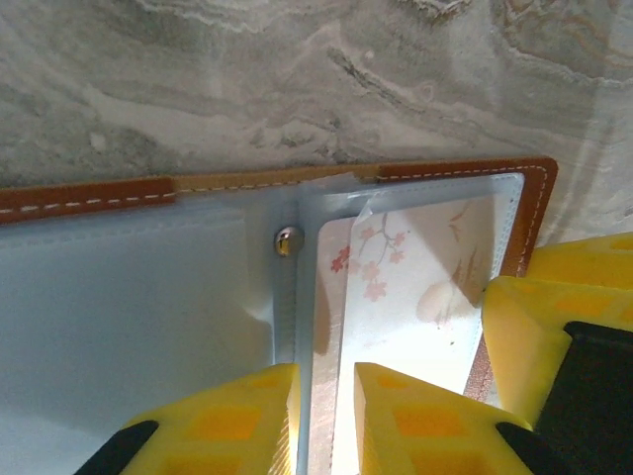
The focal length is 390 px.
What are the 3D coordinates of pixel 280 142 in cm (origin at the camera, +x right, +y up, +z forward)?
(-0.8, 1.9, 7.8)

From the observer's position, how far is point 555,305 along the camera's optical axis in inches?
3.49

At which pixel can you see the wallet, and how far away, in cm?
(89, 193), 6.5 cm

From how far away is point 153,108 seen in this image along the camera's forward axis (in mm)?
67

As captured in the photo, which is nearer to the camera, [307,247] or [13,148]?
[13,148]

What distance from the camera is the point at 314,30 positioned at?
0.235ft

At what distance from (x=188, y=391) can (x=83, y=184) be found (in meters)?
0.050

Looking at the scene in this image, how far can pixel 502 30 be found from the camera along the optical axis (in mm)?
88

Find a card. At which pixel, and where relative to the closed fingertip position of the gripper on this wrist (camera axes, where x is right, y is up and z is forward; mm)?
(415, 257), offset (21, 30, 1)

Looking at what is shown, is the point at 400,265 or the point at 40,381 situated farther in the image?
the point at 400,265

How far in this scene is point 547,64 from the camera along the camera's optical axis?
9.7 centimetres

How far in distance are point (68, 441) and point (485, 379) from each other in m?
0.125

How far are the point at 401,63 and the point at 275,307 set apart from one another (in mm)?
59

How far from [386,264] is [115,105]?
0.062 metres

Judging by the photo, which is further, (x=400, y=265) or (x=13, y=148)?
(x=400, y=265)

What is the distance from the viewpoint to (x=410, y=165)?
0.091 meters

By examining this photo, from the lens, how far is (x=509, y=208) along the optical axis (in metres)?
0.105

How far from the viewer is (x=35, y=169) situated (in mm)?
63

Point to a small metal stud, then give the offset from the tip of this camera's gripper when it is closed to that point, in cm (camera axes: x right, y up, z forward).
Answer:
(288,240), offset (-0.8, 3.4, -1.2)

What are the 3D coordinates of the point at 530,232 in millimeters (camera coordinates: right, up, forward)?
(63, 2, 116)
